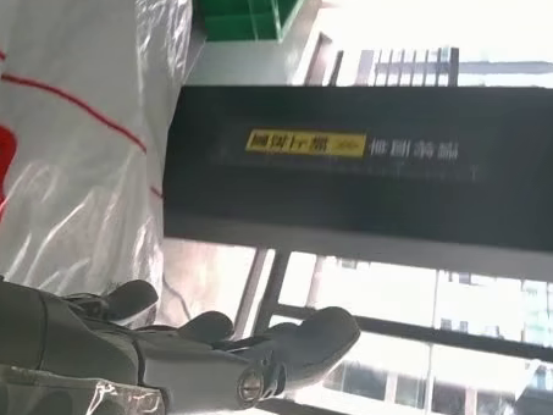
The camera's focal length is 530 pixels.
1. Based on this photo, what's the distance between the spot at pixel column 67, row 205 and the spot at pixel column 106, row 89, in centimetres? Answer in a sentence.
The Euclidean distance from the spot at pixel column 67, row 205 to the spot at pixel column 106, row 89 measures 7.2 cm.
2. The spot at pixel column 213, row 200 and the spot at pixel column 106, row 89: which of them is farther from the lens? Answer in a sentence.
Between the spot at pixel column 213, row 200 and the spot at pixel column 106, row 89, the object deeper in the scene is the spot at pixel column 213, row 200.
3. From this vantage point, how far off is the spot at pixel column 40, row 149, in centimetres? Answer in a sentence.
The camera sees the spot at pixel column 40, row 149 at a depth of 26.2 cm.
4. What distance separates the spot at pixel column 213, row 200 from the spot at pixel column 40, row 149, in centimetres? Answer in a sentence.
The distance from the spot at pixel column 213, row 200 to the spot at pixel column 40, row 149 is 16.5 cm.
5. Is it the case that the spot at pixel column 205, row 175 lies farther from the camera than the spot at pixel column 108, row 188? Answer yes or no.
yes
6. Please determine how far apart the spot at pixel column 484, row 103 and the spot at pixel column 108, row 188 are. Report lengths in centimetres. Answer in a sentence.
The vector from the spot at pixel column 484, row 103 to the spot at pixel column 108, row 188 has a length of 28.6 cm.
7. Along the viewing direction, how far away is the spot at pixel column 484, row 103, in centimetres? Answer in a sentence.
The spot at pixel column 484, row 103 has a depth from the camera of 41.3 cm.
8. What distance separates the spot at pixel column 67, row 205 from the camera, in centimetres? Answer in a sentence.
In camera coordinates, the spot at pixel column 67, row 205 has a depth of 27.8 cm.
